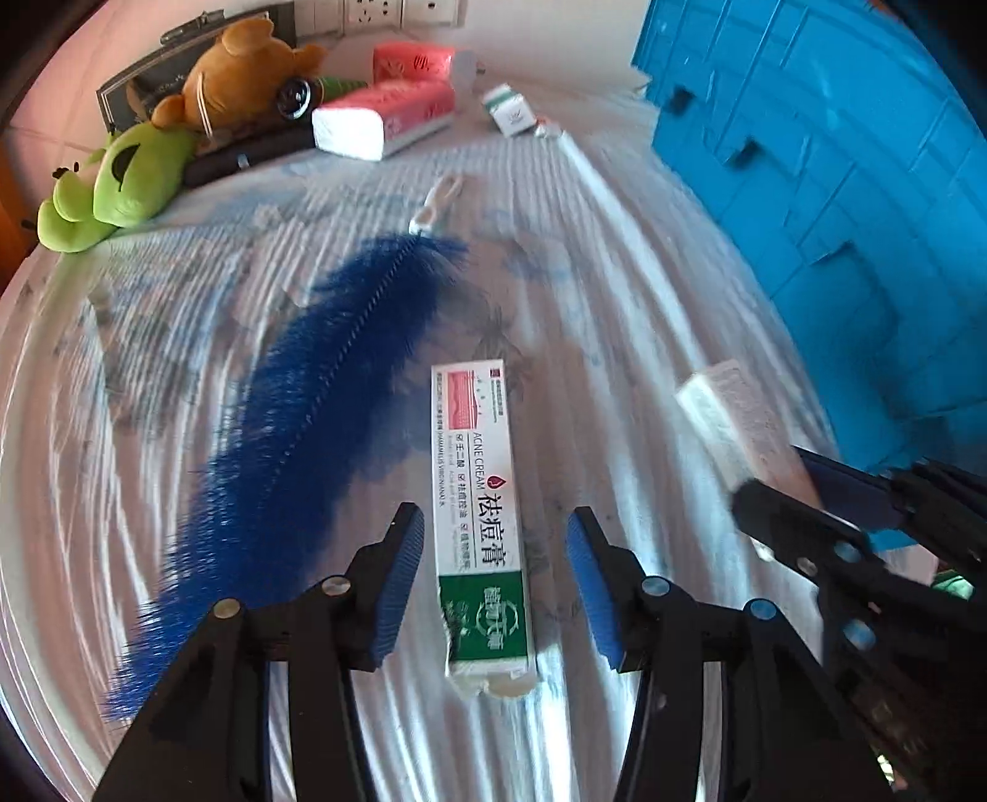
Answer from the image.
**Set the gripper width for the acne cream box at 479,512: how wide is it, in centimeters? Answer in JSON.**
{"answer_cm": 3.2}

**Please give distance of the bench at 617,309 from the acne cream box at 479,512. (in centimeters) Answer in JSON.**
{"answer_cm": 15.0}

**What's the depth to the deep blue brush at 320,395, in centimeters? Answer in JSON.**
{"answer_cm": 16.6}

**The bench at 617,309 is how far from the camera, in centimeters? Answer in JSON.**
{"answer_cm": 21.5}

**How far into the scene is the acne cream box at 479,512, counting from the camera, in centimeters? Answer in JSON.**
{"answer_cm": 13.7}

